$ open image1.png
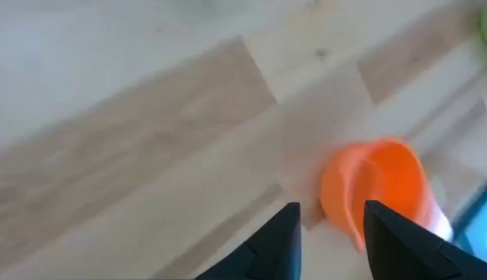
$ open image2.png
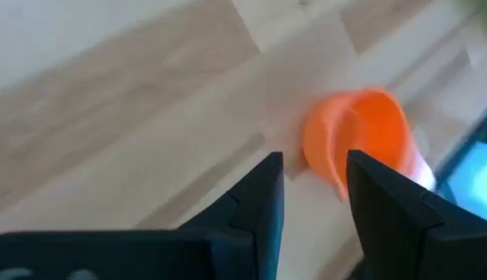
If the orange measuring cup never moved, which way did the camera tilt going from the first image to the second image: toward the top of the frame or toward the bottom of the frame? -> toward the bottom of the frame
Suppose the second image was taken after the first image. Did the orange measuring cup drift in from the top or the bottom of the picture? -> the bottom
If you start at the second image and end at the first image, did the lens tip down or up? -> up
